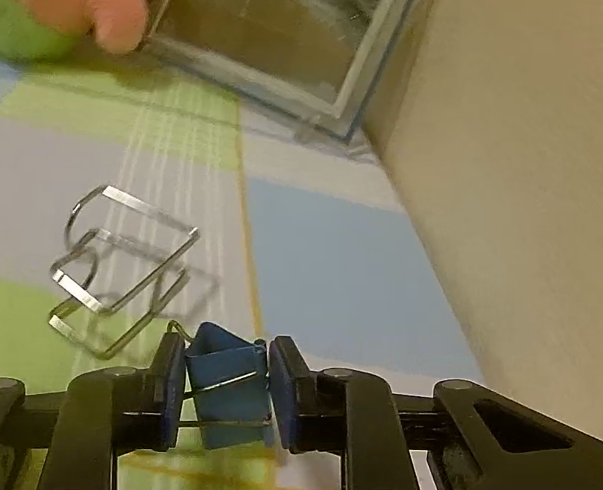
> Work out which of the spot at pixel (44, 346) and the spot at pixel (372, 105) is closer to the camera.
spot at pixel (44, 346)
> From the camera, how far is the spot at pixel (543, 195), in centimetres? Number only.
25.6
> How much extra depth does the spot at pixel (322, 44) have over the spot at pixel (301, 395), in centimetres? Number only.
31.2
